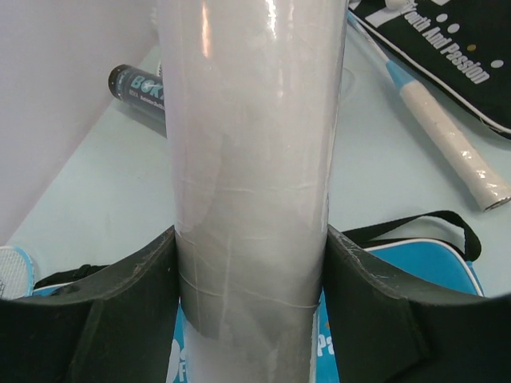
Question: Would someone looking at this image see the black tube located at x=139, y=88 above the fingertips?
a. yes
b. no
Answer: a

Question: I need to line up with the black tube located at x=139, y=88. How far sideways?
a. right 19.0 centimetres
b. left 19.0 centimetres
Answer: b

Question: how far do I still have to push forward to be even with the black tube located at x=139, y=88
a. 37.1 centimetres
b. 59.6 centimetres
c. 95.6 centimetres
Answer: a

